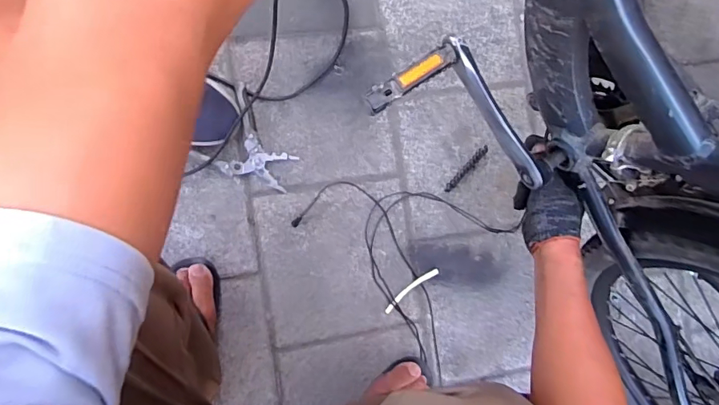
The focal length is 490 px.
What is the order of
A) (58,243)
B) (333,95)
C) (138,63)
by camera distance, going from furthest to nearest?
(333,95)
(138,63)
(58,243)

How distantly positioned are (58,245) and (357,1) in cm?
72.9

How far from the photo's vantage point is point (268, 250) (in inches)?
31.59

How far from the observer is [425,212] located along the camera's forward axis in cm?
84.1

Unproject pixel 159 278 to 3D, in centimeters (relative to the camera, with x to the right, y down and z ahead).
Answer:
(-17.7, 6.8, 45.5)

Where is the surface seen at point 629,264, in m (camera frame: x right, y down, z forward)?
(0.311, 0.071, 0.544)

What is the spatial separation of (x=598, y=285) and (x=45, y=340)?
705 mm

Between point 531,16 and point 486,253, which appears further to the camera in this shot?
point 486,253

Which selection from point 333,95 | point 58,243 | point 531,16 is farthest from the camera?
point 333,95

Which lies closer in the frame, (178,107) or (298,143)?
(178,107)

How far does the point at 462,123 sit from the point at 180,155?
0.661m

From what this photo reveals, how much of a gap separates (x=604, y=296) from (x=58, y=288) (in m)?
0.729

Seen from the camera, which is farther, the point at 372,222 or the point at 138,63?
the point at 372,222

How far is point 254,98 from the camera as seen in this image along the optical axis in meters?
0.773

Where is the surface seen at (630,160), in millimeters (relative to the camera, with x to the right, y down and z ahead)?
(278, -43, 481)

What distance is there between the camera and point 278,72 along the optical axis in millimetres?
798

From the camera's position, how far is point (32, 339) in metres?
0.172

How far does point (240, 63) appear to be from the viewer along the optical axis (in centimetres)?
80.0

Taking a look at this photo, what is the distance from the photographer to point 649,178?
0.488 meters

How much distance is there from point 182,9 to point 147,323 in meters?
0.323

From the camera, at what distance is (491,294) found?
839mm

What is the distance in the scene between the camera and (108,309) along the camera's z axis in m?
0.191

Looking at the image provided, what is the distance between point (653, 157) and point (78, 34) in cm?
47.2
